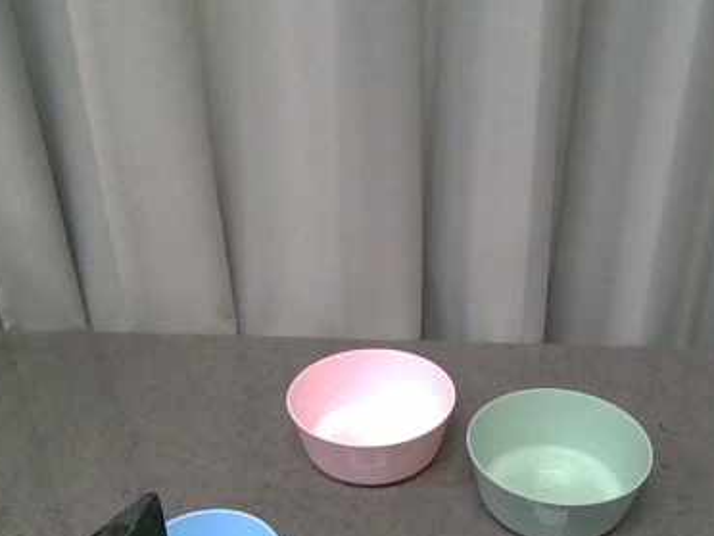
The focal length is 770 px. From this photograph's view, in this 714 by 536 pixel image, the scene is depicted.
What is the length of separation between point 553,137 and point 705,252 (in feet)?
0.642

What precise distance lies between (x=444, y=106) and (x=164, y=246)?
26.8cm

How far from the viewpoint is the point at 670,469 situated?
0.521 m

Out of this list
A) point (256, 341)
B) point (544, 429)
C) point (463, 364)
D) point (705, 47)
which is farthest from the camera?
point (256, 341)

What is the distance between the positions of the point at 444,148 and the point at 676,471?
316mm

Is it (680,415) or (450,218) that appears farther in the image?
(450,218)

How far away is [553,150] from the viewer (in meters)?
0.620

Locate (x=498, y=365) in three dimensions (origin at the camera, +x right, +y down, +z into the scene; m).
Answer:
(0.123, 0.086, 0.659)

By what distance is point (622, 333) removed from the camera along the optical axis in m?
0.697

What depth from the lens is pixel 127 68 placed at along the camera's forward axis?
0.604 metres

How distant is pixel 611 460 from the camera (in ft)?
1.663

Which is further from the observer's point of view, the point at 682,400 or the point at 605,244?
the point at 605,244

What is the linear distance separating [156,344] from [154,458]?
0.169m

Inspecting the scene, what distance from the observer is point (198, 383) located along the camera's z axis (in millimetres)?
651

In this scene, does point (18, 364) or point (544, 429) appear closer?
point (544, 429)

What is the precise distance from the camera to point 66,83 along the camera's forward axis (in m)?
0.642

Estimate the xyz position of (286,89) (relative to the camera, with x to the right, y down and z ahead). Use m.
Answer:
(-0.054, -0.138, 0.616)

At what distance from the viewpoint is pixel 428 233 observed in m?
0.687

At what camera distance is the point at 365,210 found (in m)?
0.642

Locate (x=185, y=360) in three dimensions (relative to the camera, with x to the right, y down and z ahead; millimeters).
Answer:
(-152, 83, 685)

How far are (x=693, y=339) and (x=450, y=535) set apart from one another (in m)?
0.376

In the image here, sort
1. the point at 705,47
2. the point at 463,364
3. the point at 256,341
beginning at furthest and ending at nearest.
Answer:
1. the point at 256,341
2. the point at 463,364
3. the point at 705,47

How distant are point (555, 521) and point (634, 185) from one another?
1.055 ft
